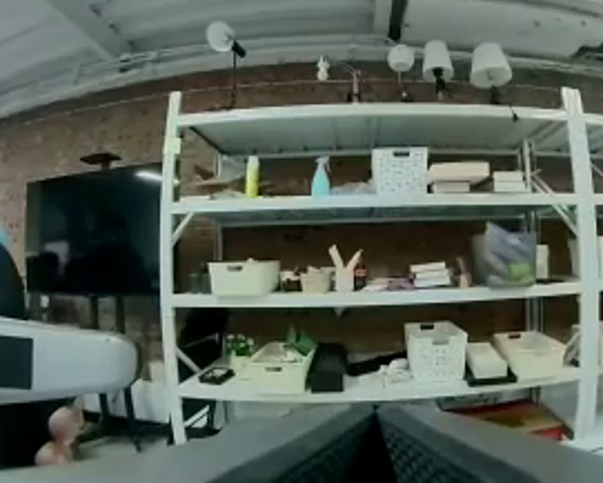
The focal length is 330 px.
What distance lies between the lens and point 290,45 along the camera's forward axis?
6.953 feet

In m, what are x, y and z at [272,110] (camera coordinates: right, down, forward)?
(-0.149, -0.619, 1.555)

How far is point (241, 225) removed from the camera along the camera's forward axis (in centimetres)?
223.8

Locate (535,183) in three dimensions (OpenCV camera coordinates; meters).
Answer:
(1.392, -0.361, 1.699)

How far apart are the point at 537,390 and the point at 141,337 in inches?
110.14

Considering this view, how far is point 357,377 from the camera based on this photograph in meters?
1.57

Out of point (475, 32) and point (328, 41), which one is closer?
point (475, 32)

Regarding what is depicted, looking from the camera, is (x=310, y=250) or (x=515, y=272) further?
(x=310, y=250)

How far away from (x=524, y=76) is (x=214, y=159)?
2305mm

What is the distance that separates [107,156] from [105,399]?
1.59 metres

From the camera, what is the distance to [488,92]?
6.630ft

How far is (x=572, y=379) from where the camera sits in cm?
120.6

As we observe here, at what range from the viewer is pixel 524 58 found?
71.04 inches

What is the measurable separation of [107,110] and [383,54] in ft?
7.26

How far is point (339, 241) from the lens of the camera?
213.8 centimetres

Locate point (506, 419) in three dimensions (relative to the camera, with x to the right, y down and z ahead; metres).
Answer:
(1.096, 1.006, 1.503)

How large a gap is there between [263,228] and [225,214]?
0.45 metres

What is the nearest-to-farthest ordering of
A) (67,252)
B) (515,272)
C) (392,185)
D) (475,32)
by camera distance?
(515,272) < (392,185) < (475,32) < (67,252)

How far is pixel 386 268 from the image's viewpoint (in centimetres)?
208.1

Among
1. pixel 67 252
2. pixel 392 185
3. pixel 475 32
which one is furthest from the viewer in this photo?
pixel 67 252

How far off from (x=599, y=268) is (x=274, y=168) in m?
2.01

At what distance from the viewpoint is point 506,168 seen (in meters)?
1.93
